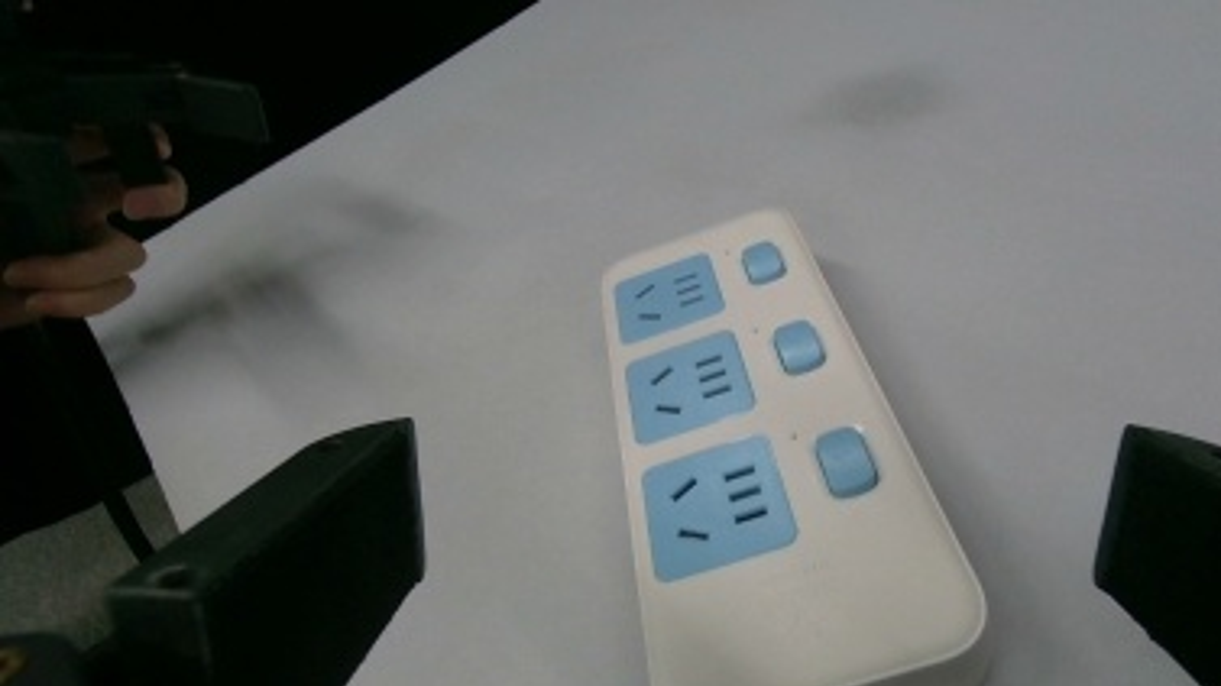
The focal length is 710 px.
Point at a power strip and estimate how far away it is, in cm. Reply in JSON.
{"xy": [814, 606], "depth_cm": 14.6}
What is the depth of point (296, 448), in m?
0.289
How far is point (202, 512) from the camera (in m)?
0.278
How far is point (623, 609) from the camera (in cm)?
19.3
